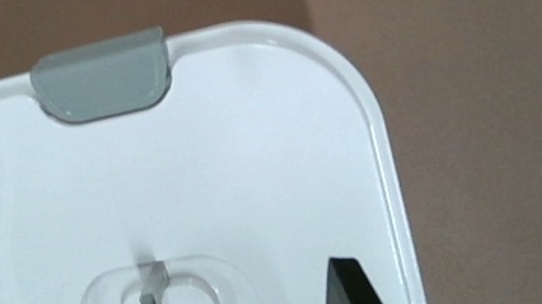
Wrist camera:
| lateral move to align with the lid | 0.8 centimetres left |
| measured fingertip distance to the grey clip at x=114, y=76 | 11.9 centimetres |
